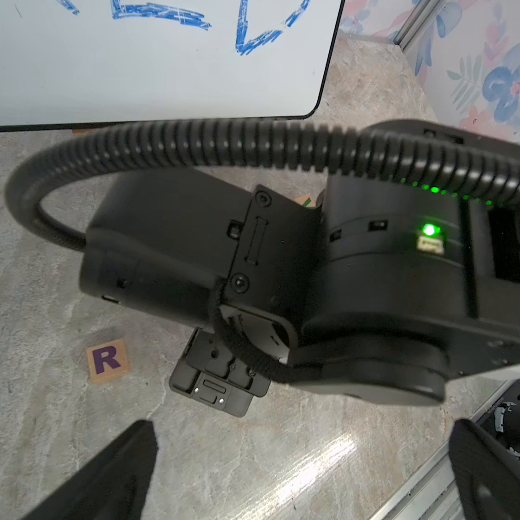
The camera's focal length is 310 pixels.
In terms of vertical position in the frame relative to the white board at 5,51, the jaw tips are further down.
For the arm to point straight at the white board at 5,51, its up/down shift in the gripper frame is 11.4 cm up.
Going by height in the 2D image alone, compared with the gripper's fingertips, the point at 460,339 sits higher.
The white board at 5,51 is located 35.5 cm from the end effector's fingertips.
